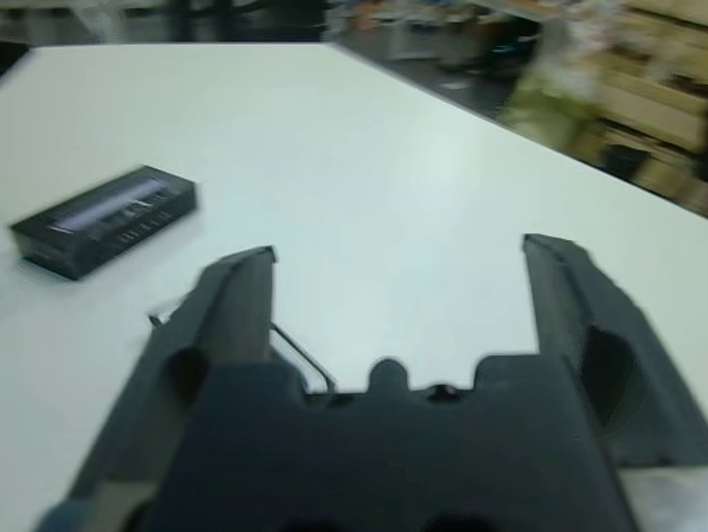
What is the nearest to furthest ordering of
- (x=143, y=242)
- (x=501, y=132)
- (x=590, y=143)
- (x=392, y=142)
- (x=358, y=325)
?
1. (x=358, y=325)
2. (x=143, y=242)
3. (x=392, y=142)
4. (x=501, y=132)
5. (x=590, y=143)

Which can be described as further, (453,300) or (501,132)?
(501,132)

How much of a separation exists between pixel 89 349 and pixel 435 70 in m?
3.811

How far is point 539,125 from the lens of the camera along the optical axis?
7.277ft

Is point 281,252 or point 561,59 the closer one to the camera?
point 281,252

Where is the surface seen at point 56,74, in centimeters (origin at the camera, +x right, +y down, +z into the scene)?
(-38.6, -25.0, 57.4)

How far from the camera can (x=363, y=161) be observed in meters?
0.488

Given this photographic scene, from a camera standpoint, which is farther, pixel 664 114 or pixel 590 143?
pixel 590 143

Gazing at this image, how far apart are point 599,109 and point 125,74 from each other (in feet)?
7.917

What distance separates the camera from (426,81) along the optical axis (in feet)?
10.472

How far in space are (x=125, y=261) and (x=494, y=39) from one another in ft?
12.538

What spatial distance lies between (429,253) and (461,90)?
314.3 centimetres

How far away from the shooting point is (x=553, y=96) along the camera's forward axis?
2134 mm

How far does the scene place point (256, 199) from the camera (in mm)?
397

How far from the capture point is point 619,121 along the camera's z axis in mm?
2187

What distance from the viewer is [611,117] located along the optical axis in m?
2.218

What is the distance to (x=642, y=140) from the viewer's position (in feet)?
7.012

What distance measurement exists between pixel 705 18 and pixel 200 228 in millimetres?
2776

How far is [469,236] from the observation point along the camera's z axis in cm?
38.9

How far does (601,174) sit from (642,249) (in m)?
0.192

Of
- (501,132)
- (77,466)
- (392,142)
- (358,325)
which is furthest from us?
(501,132)

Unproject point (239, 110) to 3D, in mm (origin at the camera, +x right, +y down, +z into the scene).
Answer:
(-148, -204, 559)

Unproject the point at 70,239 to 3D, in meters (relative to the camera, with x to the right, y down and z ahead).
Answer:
(-0.181, -0.017, 0.285)
